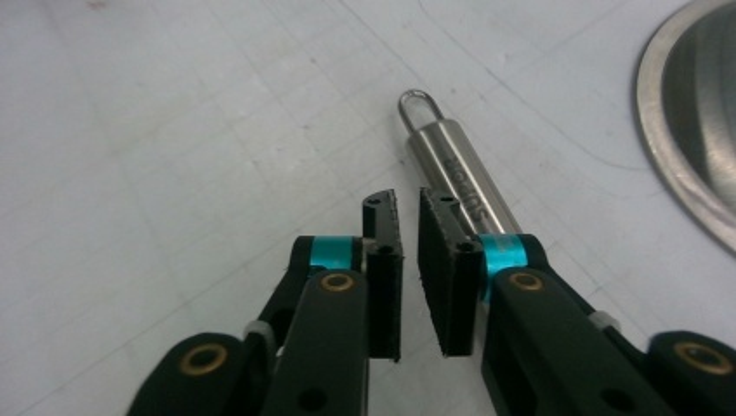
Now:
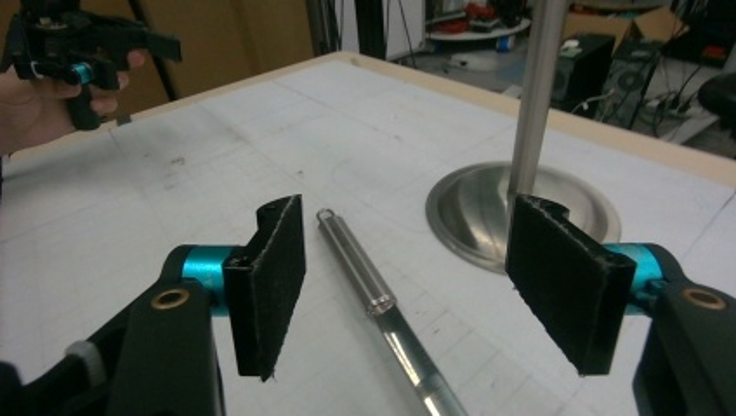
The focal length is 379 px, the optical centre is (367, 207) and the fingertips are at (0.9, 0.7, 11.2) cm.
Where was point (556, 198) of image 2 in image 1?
out of view
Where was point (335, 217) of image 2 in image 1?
[444, 122]
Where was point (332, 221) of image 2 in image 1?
[436, 132]
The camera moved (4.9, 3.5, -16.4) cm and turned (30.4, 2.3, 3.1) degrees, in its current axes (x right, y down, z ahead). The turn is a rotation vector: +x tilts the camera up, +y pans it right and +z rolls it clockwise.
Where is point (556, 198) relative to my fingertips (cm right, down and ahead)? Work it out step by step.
Same point in image 1: out of view, so can't triangulate
Estimated depth: about 30.6 cm
Right of the camera = (x - centre x) * depth / focal length = (556 - 367) * 30.6 / 379 = 15.3 cm
Down from the camera = (y - centre y) * depth / focal length = (198 - 207) * 30.6 / 379 = -0.7 cm
From the fingertips = (right, down, depth) - fingertips = (15.3, -0.7, 30.6) - (0.9, 0.7, 11.2) = (14.4, -1.4, 19.4) cm
Would closing now pinch that exact spot? no
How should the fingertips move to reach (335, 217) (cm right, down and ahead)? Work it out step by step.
Same point in image 1: (444, 122)
Lens distortion: small
Without the rotation = (444, 122) rotated by (-30.4, -2.3, -3.1) degrees = (430, 324)
Disparity in y = 324 - 217 = 107 px
Pixels from centre = 324 - 207 = 117 px
Depth = (focal length * move down - pixels from centre * move ahead) / disparity = (379 * 3.5 - 117 * (-16.4)) / 107 = (1326.5 - (-1918.8)) / 107 = 3245.3 / 107 = 30.3 cm
Right of the camera = (x - centre x) * depth / focal length = (335 - 367) * 30.3 / 379 = -2.6 cm
Down from the camera = (y - centre y) * depth / focal length = (217 - 207) * 30.3 / 379 = 0.8 cm
From the fingertips = (right, down, depth) - fingertips = (-2.6, 0.8, 30.3) - (0.9, 0.7, 11.2) = (-3.5, 0.1, 19.1) cm
Would closing now pinch that exact spot? no
